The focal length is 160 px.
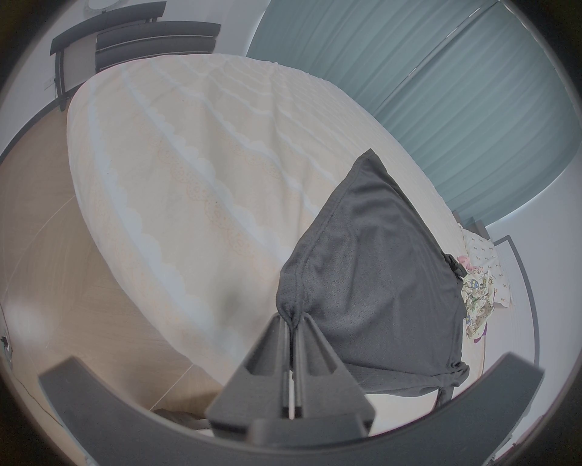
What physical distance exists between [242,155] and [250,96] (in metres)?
0.185

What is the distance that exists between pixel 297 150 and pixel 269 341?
0.226m

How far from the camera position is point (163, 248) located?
0.303 feet

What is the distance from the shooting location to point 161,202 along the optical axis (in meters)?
0.102

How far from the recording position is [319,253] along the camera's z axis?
13.8 centimetres

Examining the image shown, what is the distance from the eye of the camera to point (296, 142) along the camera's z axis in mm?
221

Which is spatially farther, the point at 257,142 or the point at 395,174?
the point at 395,174

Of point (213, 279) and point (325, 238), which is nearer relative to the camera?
point (213, 279)

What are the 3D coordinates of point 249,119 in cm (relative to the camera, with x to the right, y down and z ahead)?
(-6.0, -16.5, 19.5)

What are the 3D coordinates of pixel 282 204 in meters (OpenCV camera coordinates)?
(-0.008, -0.028, 0.153)

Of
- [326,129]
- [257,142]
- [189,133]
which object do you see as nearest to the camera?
[189,133]

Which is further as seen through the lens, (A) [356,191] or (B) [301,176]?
(A) [356,191]

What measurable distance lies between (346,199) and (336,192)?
1.7cm

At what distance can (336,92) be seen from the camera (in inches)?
28.50

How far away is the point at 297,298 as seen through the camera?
0.338 feet

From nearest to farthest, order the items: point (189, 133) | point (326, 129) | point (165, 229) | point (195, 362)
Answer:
point (195, 362)
point (165, 229)
point (189, 133)
point (326, 129)

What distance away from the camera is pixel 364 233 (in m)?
0.186

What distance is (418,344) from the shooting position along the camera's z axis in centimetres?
15.8

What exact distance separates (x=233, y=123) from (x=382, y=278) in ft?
0.906

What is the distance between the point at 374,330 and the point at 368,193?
20.1cm

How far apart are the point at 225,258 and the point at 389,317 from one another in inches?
7.29

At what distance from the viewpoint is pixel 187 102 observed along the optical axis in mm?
156

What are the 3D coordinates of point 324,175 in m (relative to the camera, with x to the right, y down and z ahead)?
(0.048, -0.082, 0.214)
